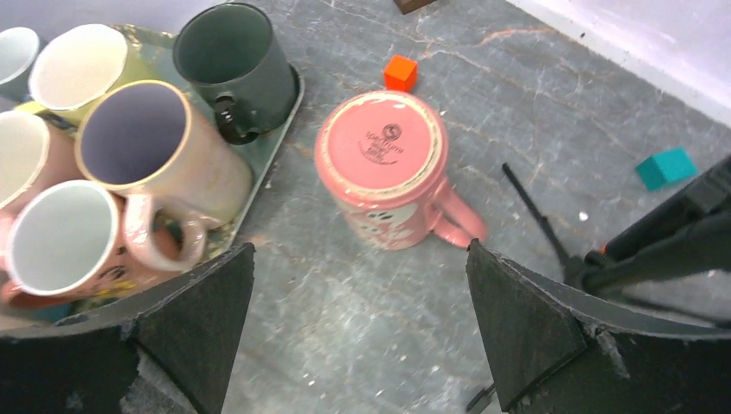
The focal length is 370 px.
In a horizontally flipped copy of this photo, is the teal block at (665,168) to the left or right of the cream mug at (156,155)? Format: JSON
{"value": "left"}
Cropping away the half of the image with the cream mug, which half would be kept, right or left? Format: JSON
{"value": "right"}
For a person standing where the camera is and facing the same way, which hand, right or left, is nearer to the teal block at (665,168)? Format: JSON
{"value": "right"}
